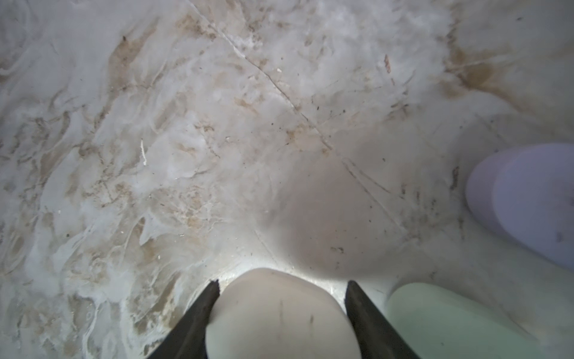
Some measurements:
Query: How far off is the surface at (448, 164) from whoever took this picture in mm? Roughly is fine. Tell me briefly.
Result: Relative to the camera, the surface at (448, 164) sits at a depth of 106 mm.
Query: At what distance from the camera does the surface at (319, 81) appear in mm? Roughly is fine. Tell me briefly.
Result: The distance from the camera to the surface at (319, 81) is 121 mm.
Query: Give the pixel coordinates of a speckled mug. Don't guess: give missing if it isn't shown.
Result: missing
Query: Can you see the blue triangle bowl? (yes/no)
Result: no
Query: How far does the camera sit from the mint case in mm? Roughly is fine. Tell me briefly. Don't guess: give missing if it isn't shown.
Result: The estimated depth of the mint case from the camera is 86 mm.
